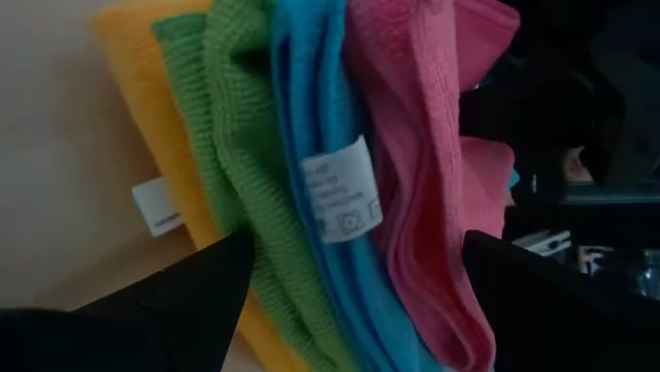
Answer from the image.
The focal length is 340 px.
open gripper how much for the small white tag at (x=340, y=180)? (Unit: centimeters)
It's about 1.8 cm across.

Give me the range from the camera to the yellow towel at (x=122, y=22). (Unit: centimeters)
Close to 9.7 cm.

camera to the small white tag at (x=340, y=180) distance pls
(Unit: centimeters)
Estimated at 8.9 cm.

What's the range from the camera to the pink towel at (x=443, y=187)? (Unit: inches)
Its depth is about 4.0 in.

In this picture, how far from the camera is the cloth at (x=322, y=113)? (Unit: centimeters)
8.6 cm, roughly.

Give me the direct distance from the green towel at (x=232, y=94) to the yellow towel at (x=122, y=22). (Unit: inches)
They're about 1.8 in apart.

